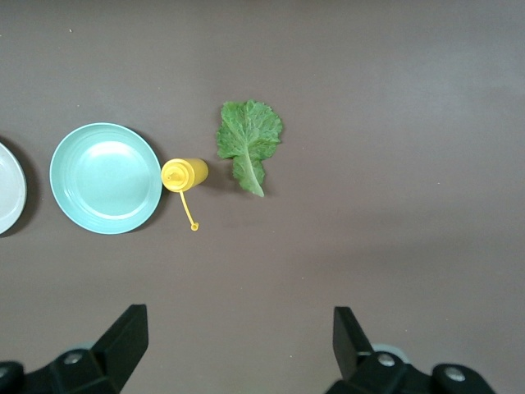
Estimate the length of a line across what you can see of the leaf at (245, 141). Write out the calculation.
Physical span ≈ 14.1 cm
Edges: (234, 177), (258, 101)
Span in pixels = √((258 - 234)² + (177 - 101)²) = 80 px
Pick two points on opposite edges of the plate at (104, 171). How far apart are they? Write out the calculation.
Physical span ≈ 19.7 cm
Edges: (105, 123), (105, 233)
Span in pixels = 233 - 123 = 110 px
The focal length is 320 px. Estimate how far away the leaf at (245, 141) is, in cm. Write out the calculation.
Distance from the camera = focal length × physical span / span in pixels = 320 × 14.1 / 80 = 56.4 cm
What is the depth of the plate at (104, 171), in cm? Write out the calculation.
Distance from the camera = focal length × physical span / span in pixels = 320 × 19.7 / 110 = 57.3 cm
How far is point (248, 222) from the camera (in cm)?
60.1
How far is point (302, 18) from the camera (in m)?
0.549
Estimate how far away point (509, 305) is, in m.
0.636
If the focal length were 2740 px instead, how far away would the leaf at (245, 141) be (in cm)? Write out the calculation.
Distance from the camera = focal length × physical span / span in pixels = 2740 × 14.1 / 80 = 482.9 cm
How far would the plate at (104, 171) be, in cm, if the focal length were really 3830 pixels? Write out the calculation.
Distance from the camera = focal length × physical span / span in pixels = 3830 × 19.7 / 110 = 685.9 cm
